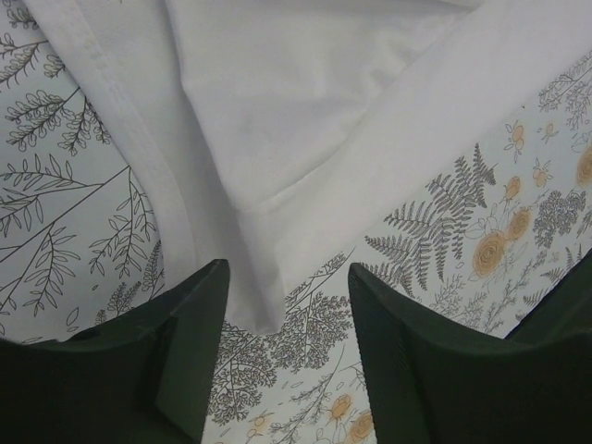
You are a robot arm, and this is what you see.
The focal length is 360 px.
Find the depth of the spot at (204, 156). Around 0.17 m.
Which one is closer up, the spot at (359, 422) or the spot at (199, 120)? The spot at (199, 120).
How far is the spot at (114, 95) from me, looking through this camera? Around 0.15 m.
Estimate how far from the lens the spot at (82, 264) is. Around 0.16 m.
Find the distance between the spot at (204, 156) and the spot at (570, 298). Around 0.44 m.
For this image, determine the depth of the spot at (363, 64). Around 0.19 m.
What's the depth of the spot at (570, 298) in this frame? Around 0.41 m.
